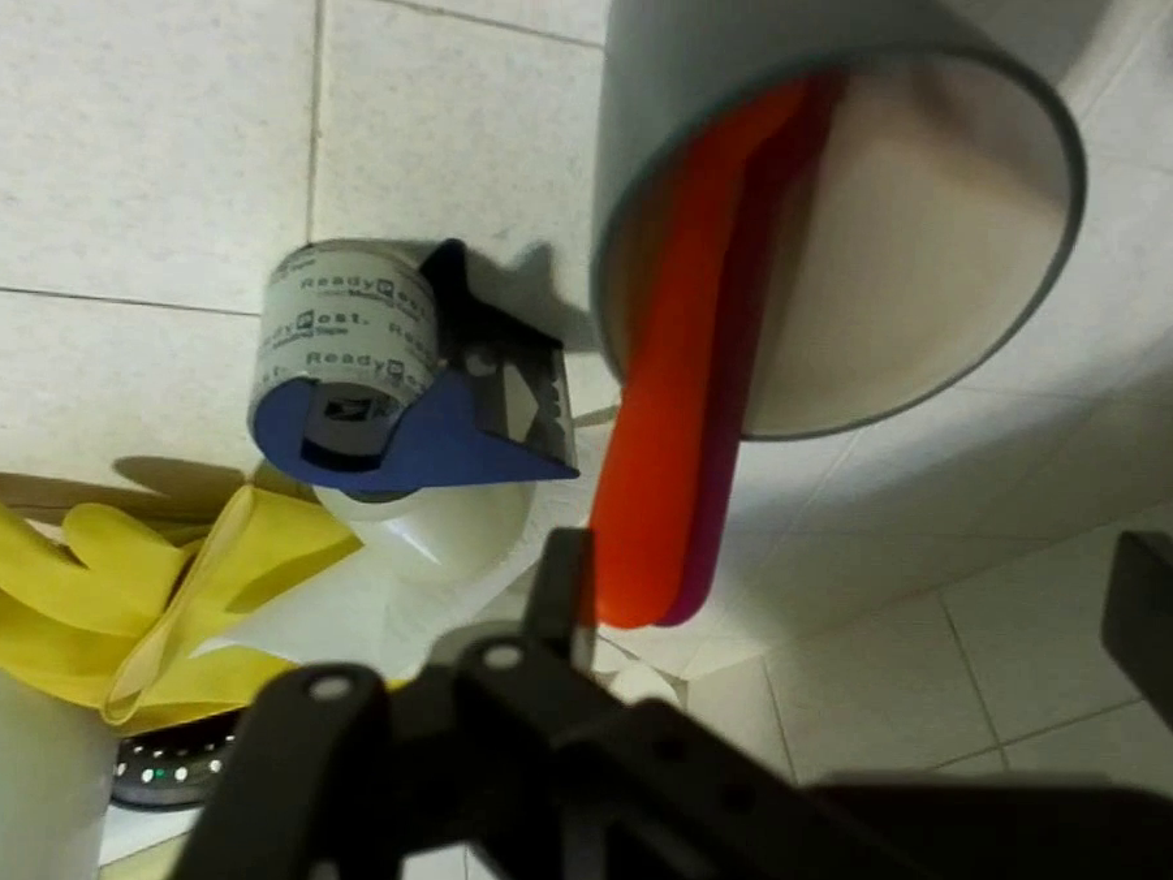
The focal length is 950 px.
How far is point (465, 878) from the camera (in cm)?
58.7
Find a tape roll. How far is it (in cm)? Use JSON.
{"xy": [346, 339], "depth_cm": 25.5}
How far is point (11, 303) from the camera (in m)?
0.274
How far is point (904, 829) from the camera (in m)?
0.087
